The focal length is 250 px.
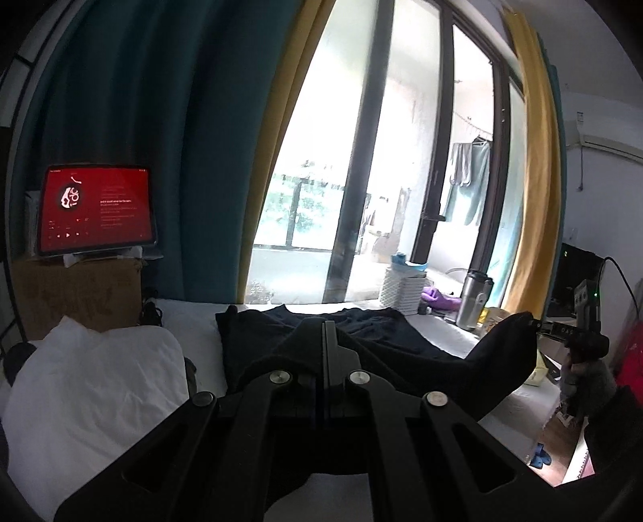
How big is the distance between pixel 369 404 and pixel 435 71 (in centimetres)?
106.2

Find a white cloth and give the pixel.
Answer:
(89,386)

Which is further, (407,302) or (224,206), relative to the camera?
(407,302)

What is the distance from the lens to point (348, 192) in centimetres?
65.4

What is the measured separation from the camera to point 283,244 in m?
0.641

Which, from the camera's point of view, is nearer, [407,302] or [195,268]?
[195,268]

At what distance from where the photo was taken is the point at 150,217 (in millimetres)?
354

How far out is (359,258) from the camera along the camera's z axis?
729mm

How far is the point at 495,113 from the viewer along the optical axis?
86.8 centimetres

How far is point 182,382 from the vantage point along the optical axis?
25.1cm

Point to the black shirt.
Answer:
[374,341]

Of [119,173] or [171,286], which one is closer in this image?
[119,173]

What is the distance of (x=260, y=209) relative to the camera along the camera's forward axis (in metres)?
0.452

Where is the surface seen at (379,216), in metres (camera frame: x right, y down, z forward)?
(0.188, -0.161, 0.749)

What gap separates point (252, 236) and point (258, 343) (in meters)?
0.207

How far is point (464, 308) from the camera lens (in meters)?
0.579

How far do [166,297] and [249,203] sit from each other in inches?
10.79

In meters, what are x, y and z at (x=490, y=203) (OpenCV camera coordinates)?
(0.863, -0.325, 1.001)

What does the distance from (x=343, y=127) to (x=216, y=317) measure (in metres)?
0.565
